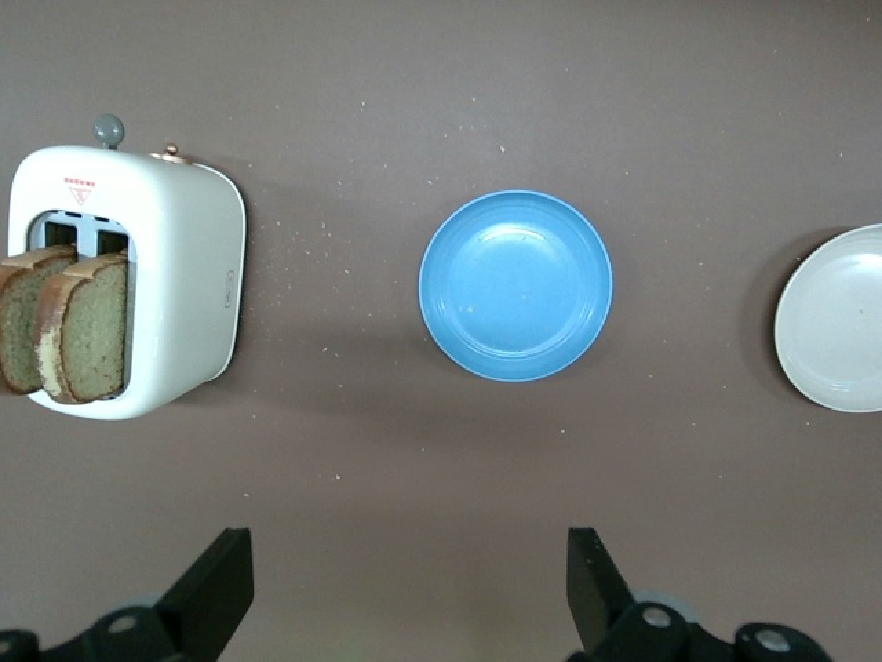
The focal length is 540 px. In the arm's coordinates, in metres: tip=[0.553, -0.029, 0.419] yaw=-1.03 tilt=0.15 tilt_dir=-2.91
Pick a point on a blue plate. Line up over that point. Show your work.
Blue plate: at (516, 275)
Where the gripper would land: (454, 303)
Gap right in the image ≈ 0.067 m
Gap up in the image ≈ 0.030 m
Image right, in the arm's axes = (cos(yaw), sin(yaw)) = (cos(-1.03), sin(-1.03)) = (0.515, -0.857)
Image up, in the arm's axes = (-sin(yaw), cos(yaw)) = (0.857, 0.515)
Move = gap right × image right + gap up × image up = 0.067 × (0.515, -0.857) + 0.030 × (0.857, 0.515) = (0.060, -0.042) m
Target = tip + move = (0.553, -0.029) + (0.060, -0.042) = (0.613, -0.071) m
Distance to move = √(0.060² + (-0.042)²) = 0.073 m
Lined up before moving (within 0.02 m)? 0.073 ≥ 0.02, so no
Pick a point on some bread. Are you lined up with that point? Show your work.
Bread: at (80, 304)
Where the gripper would land: (454, 303)
Gap right in the image ≈ -0.258 m
Gap up in the image ≈ 0.039 m
Image right, in the arm's axes = (cos(yaw), sin(yaw)) = (cos(-1.03), sin(-1.03)) = (0.515, -0.857)
Image up, in the arm's axes = (-sin(yaw), cos(yaw)) = (0.857, 0.515)
Move = gap right × image right + gap up × image up = -0.258 × (0.515, -0.857) + 0.039 × (0.857, 0.515) = (-0.099, 0.241) m
Target = tip + move = (0.553, -0.029) + (-0.099, 0.241) = (0.454, 0.212) m
Distance to move = √((-0.099)² + 0.241²) = 0.261 m
Lined up (within 0.02 m)? 0.261 ≥ 0.02, so no
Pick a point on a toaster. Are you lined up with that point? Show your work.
Toaster: at (163, 207)
Where the gripper would land: (454, 303)
Gap right in the image ≈ -0.222 m
Gap up in the image ≈ 0.105 m
Image right, in the arm's axes = (cos(yaw), sin(yaw)) = (cos(-1.03), sin(-1.03)) = (0.515, -0.857)
Image up, in the arm's axes = (-sin(yaw), cos(yaw)) = (0.857, 0.515)
Move = gap right × image right + gap up × image up = -0.222 × (0.515, -0.857) + 0.105 × (0.857, 0.515) = (-0.024, 0.244) m
Target = tip + move = (0.553, -0.029) + (-0.024, 0.244) = (0.529, 0.215) m
Distance to move = √((-0.024)² + 0.244²) = 0.245 m
Lined up (within 0.02 m)? 0.245 ≥ 0.02, so no
